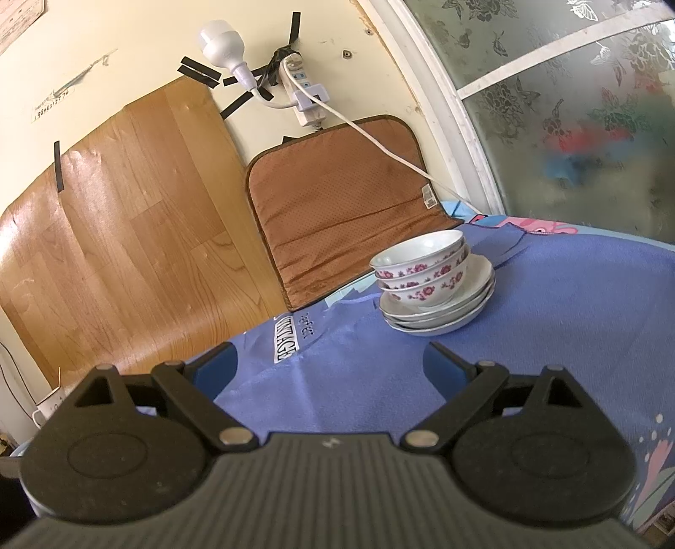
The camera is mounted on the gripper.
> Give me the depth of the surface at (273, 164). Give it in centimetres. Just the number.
57
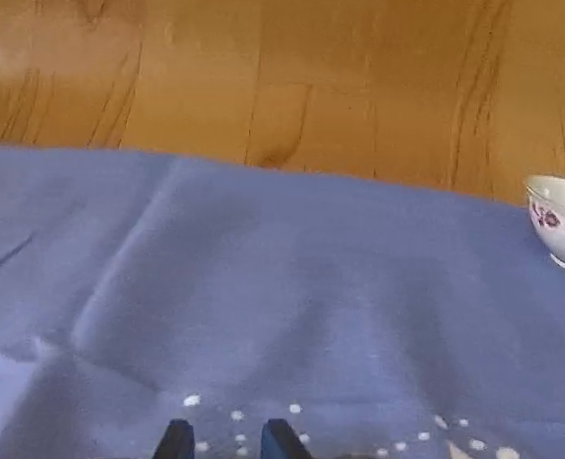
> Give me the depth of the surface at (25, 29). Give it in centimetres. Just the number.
42
